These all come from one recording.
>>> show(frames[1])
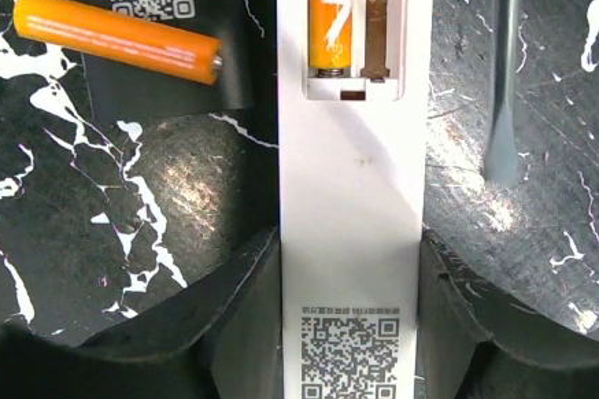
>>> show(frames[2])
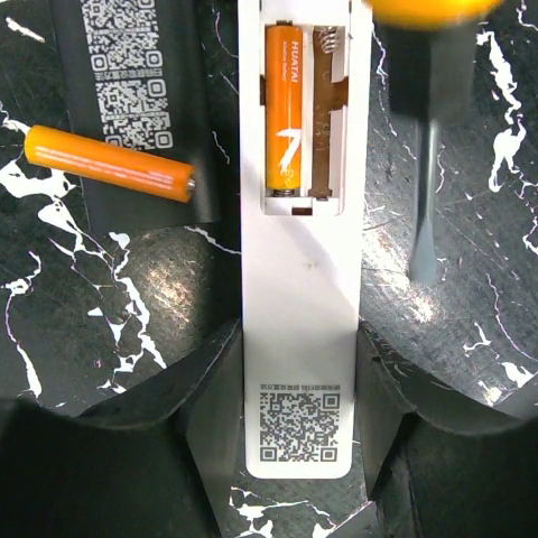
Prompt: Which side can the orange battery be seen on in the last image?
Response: left

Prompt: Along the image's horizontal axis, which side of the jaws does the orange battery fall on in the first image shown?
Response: left

